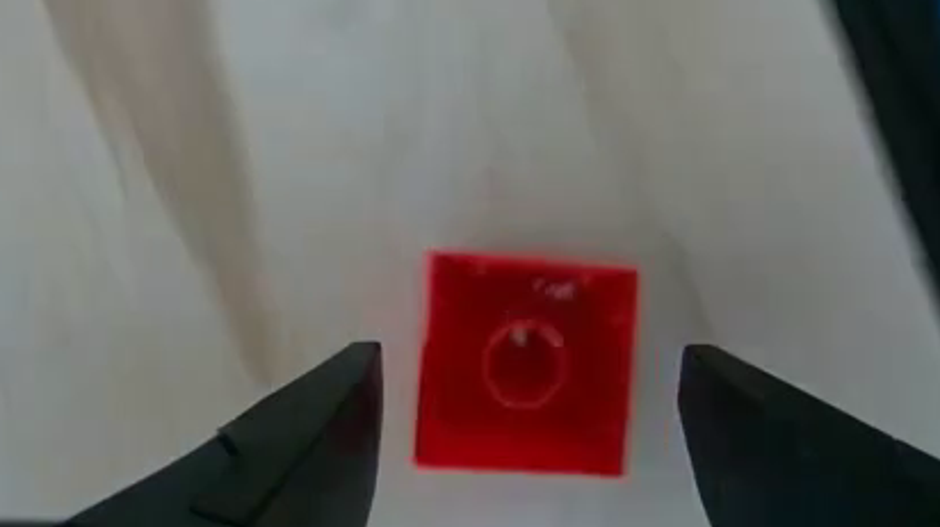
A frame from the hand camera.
How much do I need to move up or down, in my own frame, to center the gripper on the black frame rail located at (906, 108), in cm? Roughly is fine. Format: JSON Count up as positive. Answer: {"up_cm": 3}
How far should I advance the hand so its fingertips are level with the black frame rail located at (906, 108), in cm? Roughly is fine. Format: JSON Answer: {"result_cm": 5}
On which side, left or right, of the fingers is the black frame rail located at (906, 108)? Format: JSON Answer: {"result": "right"}
What's the range from the camera to the small red one-stud block located at (525, 361), in cm? Roughly is fine. Format: JSON Answer: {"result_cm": 11}
